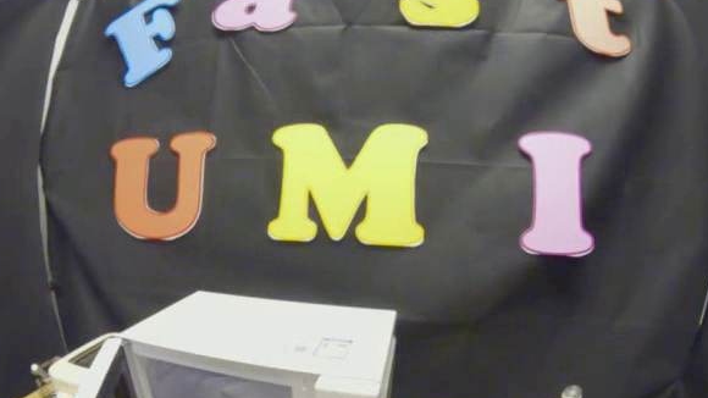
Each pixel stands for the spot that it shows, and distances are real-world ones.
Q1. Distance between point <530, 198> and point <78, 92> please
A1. ~1357 millimetres

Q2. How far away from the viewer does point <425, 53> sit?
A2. ~871 millimetres

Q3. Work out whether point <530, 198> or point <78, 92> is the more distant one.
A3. point <78, 92>

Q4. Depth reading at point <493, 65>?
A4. ~842 millimetres

